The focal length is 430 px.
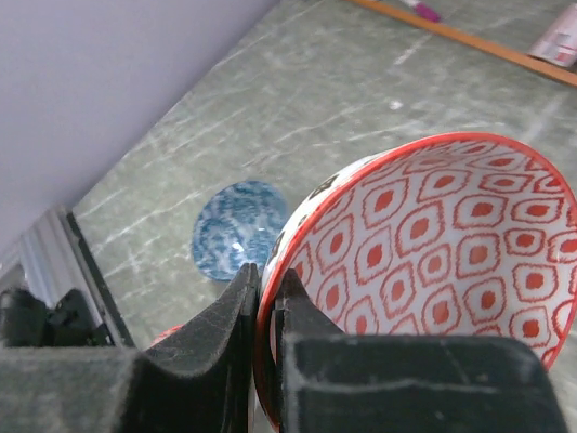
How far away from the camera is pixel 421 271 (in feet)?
0.57

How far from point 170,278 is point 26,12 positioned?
1.274ft

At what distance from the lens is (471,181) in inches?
6.15

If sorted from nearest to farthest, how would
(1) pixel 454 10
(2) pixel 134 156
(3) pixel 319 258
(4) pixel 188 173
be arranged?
1. (3) pixel 319 258
2. (1) pixel 454 10
3. (4) pixel 188 173
4. (2) pixel 134 156

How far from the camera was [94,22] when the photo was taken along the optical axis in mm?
596

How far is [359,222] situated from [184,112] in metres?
0.59

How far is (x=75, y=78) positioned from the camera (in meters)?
0.62

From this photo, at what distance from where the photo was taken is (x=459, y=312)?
0.574 feet

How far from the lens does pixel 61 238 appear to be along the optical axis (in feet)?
2.20

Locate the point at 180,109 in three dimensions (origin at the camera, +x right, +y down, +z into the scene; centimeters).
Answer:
(-17.5, -17.2, 69.0)

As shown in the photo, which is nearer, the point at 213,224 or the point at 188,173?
the point at 213,224

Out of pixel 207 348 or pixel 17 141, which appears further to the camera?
pixel 17 141

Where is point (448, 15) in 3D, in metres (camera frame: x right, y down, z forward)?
(0.202, -0.253, 0.535)

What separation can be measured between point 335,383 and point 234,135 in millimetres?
598

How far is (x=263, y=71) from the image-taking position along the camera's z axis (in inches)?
25.33

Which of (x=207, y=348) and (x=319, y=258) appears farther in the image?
(x=319, y=258)

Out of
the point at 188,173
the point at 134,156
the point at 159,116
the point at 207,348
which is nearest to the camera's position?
the point at 207,348

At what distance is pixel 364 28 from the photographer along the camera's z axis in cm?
59.1

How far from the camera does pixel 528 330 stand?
16.4cm

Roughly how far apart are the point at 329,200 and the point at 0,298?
468 mm

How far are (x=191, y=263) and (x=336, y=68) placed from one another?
324mm

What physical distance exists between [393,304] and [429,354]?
0.15 metres

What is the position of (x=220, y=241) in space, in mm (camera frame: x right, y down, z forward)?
(-80, 30, 502)
